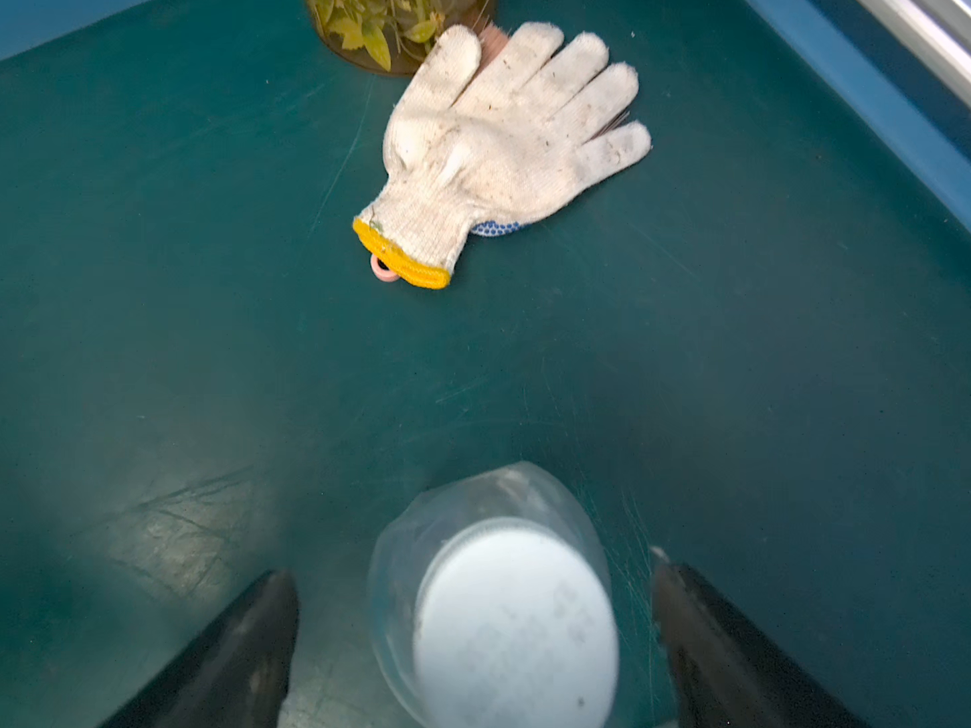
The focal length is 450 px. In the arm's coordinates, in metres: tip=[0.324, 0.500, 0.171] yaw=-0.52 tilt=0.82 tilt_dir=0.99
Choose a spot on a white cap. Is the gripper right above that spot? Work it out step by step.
White cap: pixel (514, 646)
Spot straight below the gripper: (471, 599)
Gap right in the image: about 0.007 m
Gap up in the image: about -0.006 m
Image right, in the arm's axes = (cos(yaw), sin(yaw)) = (cos(-0.52), sin(-0.52)) = (0.868, -0.497)
Image up, in the arm's axes = (-sin(yaw), cos(yaw)) = (0.497, 0.868)
Move = gap right * image right + gap up * image up = 0.007 * (0.868, -0.497) + (-0.006) * (0.497, 0.868) = (0.003, -0.009) m
Target = tip + move = (0.324, 0.500) + (0.003, -0.009) = (0.327, 0.491) m
Length of the move = sqrt(0.003^2 + (-0.009)^2) = 0.009 m
Lined up (within 0.02 m)? 0.009 < 0.02, so yes
